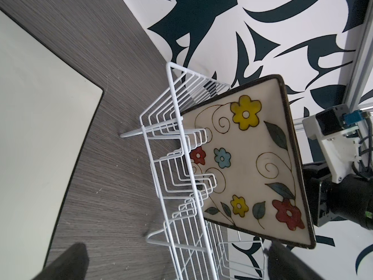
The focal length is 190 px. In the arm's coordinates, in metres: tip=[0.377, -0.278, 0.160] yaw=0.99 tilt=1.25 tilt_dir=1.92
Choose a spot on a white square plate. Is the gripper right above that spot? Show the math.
White square plate: pixel (249, 160)
Where the gripper would land: (23, 248)
Offset right in the image ≈ 0.200 m
Offset up in the image ≈ 0.102 m
Image right, in the arm's axes = (cos(yaw), sin(yaw)) = (cos(0.99), sin(0.99)) = (0.549, 0.836)
Image up, in the arm's axes = (-sin(yaw), cos(yaw)) = (-0.836, 0.549)
Move = offset right * image right + offset up * image up = 0.200 * (0.549, 0.836) + 0.102 * (-0.836, 0.549) = (0.025, 0.223) m
New position = tip + move = (0.377, -0.278) + (0.025, 0.223) = (0.402, -0.055) m
Distance to move = sqrt(0.025^2 + 0.223^2) = 0.224 m
Lined up (within 0.02 m)? 0.224 >= 0.02, so no
